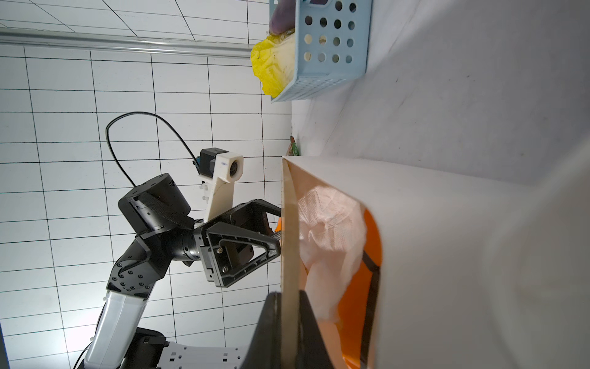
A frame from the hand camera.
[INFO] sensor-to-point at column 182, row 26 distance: 22.9 inches.
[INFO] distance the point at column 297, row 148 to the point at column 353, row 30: 16.2 inches.
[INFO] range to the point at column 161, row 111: 26.4 inches.
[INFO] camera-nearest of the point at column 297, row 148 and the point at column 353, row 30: The point at column 353, row 30.
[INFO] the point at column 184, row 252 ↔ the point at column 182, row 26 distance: 23.7 inches.
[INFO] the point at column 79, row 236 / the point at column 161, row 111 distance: 18.1 inches.
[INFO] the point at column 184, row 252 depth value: 11.2 inches.
